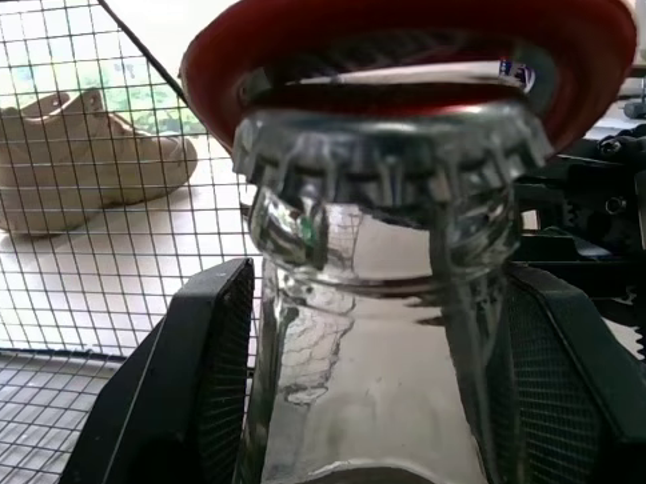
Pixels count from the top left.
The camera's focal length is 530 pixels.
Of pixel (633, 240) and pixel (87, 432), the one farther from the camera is pixel (633, 240).
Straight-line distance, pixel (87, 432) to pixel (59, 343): 30.7 cm.
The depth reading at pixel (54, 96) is 54.2 cm.
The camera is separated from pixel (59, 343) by 33.3 cm.
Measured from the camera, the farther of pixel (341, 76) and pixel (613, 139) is pixel (613, 139).
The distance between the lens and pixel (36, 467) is 23.9 cm.
